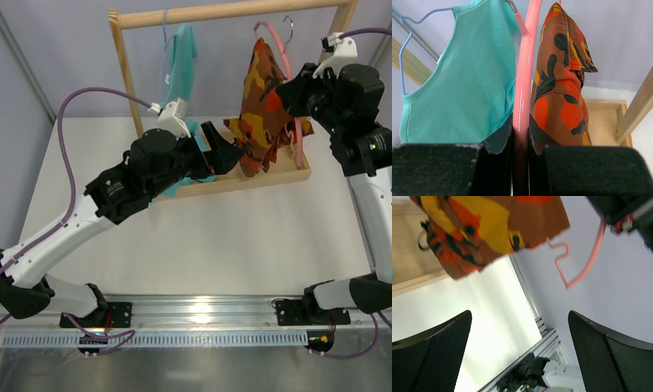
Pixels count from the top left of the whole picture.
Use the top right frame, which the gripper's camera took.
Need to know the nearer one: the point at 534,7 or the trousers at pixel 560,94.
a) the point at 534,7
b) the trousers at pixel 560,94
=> a) the point at 534,7
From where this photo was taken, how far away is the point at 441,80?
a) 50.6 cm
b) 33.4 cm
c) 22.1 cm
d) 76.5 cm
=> b) 33.4 cm
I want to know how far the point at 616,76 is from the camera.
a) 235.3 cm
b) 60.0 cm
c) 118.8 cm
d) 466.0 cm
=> b) 60.0 cm
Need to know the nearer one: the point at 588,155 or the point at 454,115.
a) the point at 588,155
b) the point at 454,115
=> a) the point at 588,155
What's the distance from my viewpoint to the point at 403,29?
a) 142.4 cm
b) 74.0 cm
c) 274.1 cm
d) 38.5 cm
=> b) 74.0 cm
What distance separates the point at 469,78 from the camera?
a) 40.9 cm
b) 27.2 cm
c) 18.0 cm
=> a) 40.9 cm
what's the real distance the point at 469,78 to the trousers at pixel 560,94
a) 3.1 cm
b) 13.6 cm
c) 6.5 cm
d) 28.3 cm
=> d) 28.3 cm
